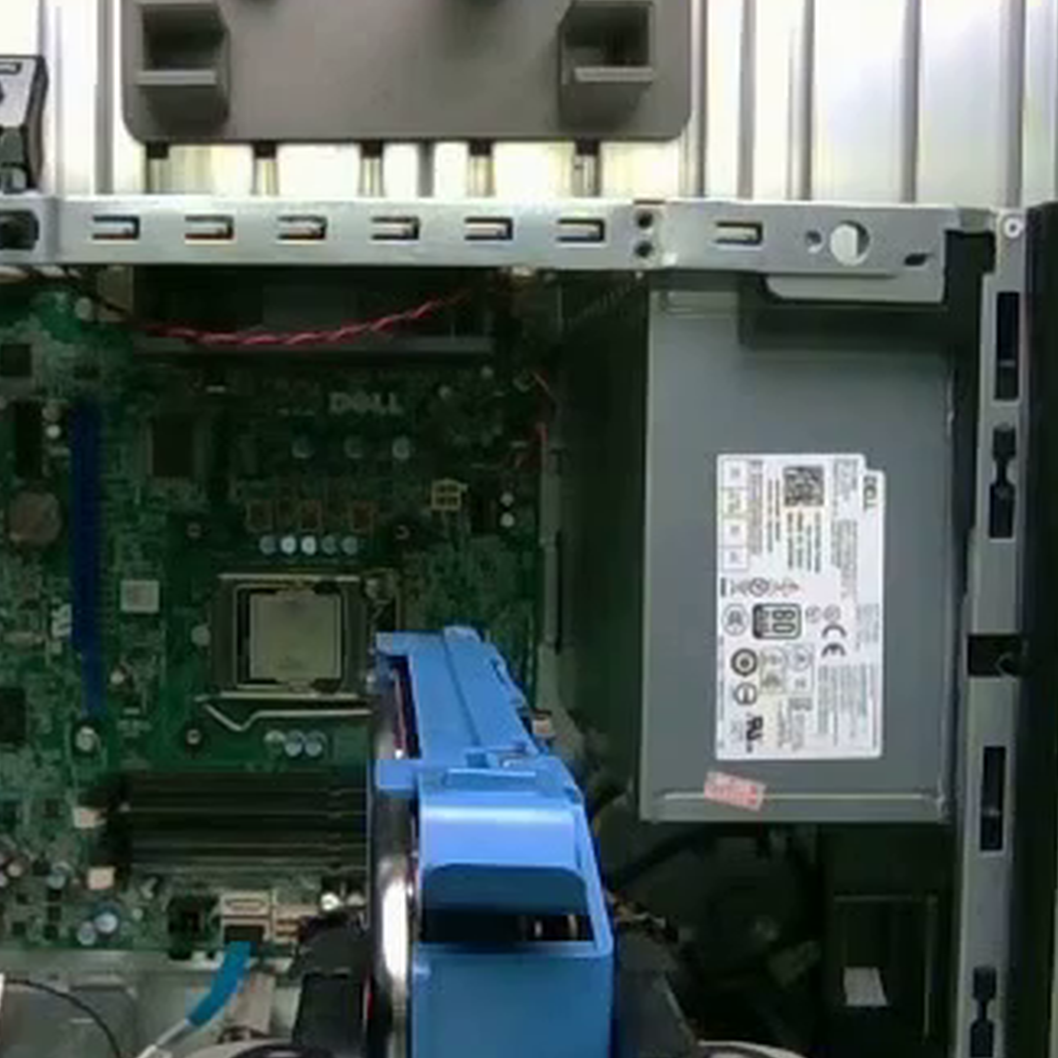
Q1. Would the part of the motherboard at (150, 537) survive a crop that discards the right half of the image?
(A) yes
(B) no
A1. A

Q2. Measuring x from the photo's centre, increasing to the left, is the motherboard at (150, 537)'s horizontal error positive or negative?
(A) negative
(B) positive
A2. B

